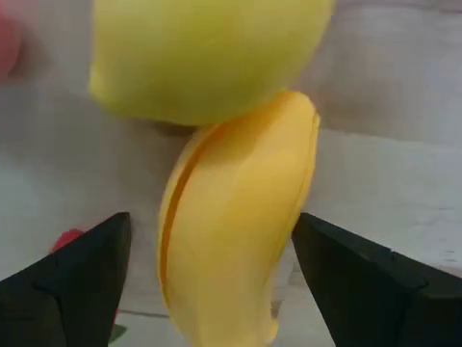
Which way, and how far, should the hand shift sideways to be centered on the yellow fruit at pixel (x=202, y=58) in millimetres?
Left: 8 mm.
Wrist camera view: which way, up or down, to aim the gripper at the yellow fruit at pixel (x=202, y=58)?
Up.
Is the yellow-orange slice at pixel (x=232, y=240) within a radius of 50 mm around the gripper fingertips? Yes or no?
Yes.
